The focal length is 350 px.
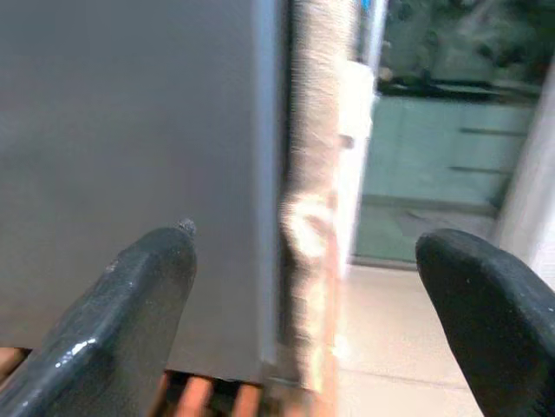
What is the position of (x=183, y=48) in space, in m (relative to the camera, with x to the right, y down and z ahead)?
(-0.052, -0.085, 0.183)

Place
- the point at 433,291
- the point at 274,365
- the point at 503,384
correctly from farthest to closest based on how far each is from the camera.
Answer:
the point at 274,365
the point at 433,291
the point at 503,384

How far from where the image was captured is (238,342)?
0.265 meters

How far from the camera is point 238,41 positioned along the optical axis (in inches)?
7.04

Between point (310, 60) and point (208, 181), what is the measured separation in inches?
3.59

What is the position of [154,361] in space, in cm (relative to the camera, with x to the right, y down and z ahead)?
(-2.6, 3.1, 7.1)

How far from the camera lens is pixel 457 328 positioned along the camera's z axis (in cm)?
8.0

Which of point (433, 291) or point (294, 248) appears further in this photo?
point (294, 248)

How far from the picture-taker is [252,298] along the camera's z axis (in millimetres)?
245

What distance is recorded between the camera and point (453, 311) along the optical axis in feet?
0.269

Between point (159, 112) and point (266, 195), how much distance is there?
0.078 metres

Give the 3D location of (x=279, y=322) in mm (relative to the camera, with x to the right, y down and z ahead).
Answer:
(-1, 85, 260)

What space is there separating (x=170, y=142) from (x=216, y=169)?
0.102 ft

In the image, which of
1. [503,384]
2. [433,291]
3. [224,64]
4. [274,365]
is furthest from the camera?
[274,365]

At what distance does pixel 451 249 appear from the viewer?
0.269 ft

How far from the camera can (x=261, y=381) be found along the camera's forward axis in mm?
283

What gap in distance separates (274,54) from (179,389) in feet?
0.900

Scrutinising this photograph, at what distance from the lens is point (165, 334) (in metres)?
0.076

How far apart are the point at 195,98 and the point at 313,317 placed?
18.7 cm

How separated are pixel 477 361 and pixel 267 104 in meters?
0.155

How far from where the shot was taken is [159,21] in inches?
7.05

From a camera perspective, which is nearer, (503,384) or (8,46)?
(503,384)
